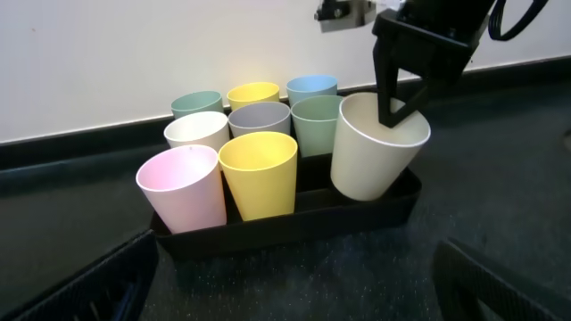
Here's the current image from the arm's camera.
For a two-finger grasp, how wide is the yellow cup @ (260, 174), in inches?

2.6

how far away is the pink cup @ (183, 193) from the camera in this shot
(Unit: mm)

247

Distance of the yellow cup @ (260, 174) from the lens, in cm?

25.1

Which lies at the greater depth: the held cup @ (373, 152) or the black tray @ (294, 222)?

black tray

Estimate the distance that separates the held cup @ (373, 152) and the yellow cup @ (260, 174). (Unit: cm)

9.6

